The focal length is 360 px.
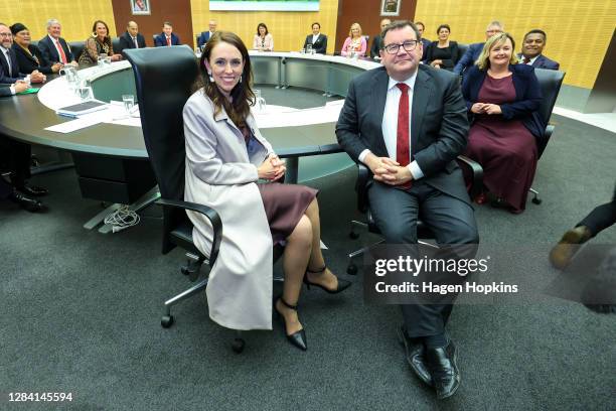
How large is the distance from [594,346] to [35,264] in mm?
2862

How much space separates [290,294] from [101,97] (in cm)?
355

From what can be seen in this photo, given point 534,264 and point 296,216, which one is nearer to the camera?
point 296,216

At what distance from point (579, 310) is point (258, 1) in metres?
9.56

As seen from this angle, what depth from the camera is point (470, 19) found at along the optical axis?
22.8 feet

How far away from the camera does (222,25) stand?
9.29 m

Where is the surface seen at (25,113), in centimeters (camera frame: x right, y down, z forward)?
(-171, -56, 221)

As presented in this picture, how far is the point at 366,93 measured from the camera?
71.9 inches

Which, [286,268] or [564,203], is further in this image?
[564,203]

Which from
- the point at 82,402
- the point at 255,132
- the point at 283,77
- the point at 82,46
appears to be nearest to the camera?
the point at 82,402

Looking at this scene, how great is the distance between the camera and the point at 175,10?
30.1 ft

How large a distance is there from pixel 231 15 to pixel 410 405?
9850 millimetres

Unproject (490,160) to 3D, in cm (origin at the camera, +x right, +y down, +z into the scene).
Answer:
(138, -34, 276)

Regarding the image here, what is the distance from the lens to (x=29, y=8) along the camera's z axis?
285 inches

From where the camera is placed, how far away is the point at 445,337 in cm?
145

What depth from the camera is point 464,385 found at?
1.45 meters

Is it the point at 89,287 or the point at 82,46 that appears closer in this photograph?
the point at 89,287

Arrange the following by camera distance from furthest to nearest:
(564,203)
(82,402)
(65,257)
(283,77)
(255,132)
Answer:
(283,77)
(564,203)
(65,257)
(255,132)
(82,402)

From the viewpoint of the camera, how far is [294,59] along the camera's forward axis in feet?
22.4

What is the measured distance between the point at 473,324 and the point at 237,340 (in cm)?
111

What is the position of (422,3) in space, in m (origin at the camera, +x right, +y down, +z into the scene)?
(2.39, -4.22, 7.62)

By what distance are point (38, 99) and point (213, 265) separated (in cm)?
217

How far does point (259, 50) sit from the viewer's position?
7414 mm
